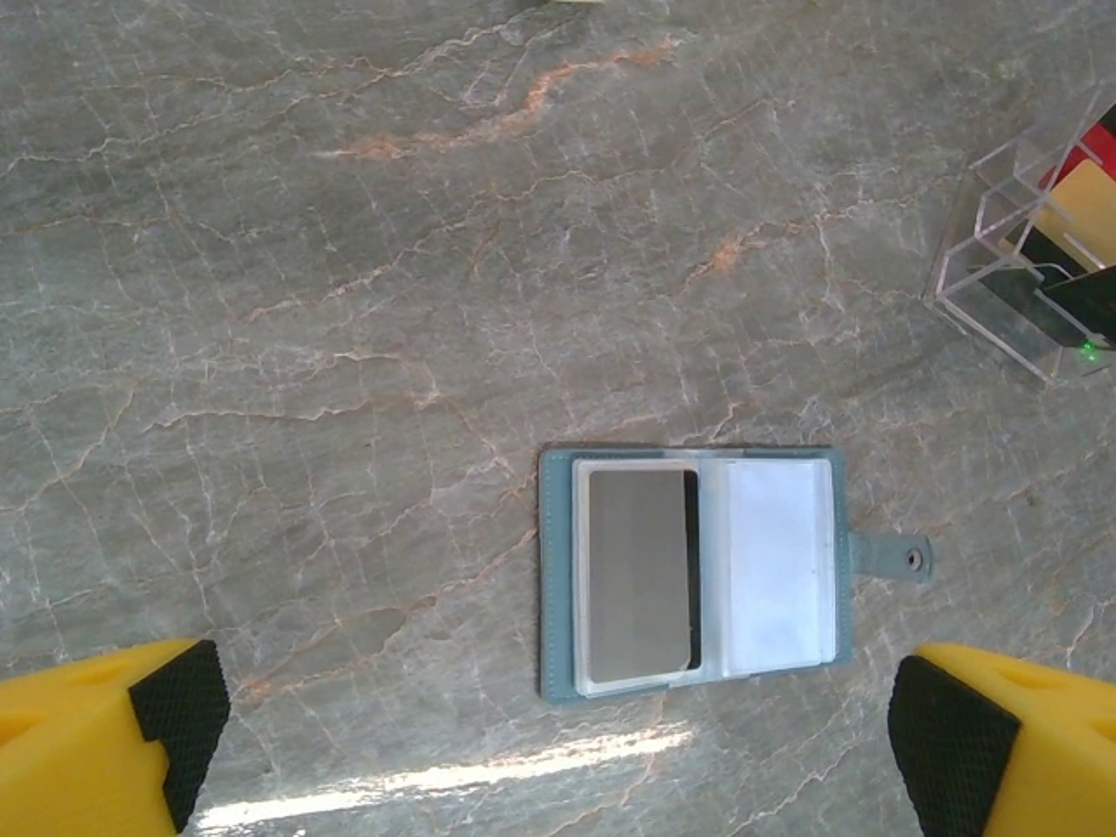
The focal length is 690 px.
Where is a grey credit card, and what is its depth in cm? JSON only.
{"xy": [646, 618], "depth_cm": 28.8}
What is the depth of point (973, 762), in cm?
7.8
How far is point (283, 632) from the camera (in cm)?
24.9
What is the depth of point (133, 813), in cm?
7.6
